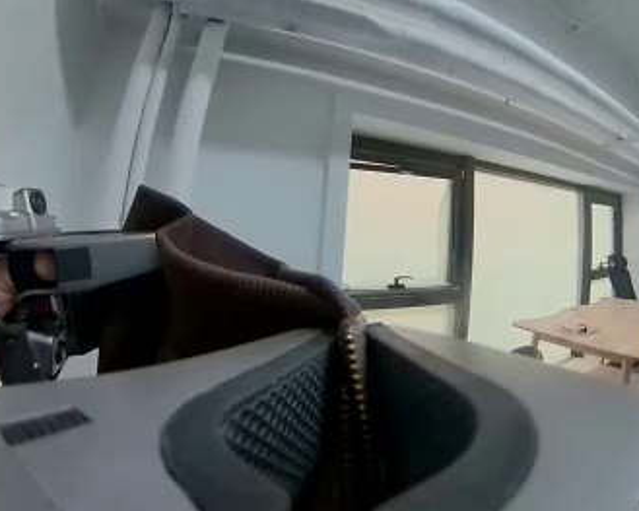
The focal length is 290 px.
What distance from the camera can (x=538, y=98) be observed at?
1106 millimetres

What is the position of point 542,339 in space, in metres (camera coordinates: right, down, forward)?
(1.227, 0.534, 1.417)

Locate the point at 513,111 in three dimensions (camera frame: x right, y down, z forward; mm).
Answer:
(1178, -825, 1398)

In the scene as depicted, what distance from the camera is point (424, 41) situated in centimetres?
88.4

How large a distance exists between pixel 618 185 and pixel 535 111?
1.84 m

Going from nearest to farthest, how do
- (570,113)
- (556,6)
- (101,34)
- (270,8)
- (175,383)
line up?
(175,383)
(270,8)
(101,34)
(570,113)
(556,6)

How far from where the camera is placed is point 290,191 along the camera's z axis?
1171 millimetres

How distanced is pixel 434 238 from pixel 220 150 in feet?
4.45

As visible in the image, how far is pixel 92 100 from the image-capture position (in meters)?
0.92

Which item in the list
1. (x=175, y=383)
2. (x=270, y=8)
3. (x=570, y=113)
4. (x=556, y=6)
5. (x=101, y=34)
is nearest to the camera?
(x=175, y=383)

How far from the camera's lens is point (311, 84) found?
1.13m

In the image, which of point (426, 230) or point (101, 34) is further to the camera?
point (426, 230)

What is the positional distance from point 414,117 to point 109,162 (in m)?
1.29

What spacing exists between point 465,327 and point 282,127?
5.420ft

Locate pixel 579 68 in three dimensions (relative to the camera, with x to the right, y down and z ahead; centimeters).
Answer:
(211.0, -139.6, 150.9)

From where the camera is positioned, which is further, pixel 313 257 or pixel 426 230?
pixel 426 230

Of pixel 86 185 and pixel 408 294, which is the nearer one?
pixel 86 185

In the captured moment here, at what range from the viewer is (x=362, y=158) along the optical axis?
1507 mm

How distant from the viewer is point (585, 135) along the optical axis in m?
1.39

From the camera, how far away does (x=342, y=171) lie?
1.21 metres

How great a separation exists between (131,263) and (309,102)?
1174 millimetres

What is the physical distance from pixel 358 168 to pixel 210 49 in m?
0.95

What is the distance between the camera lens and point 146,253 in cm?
17.4
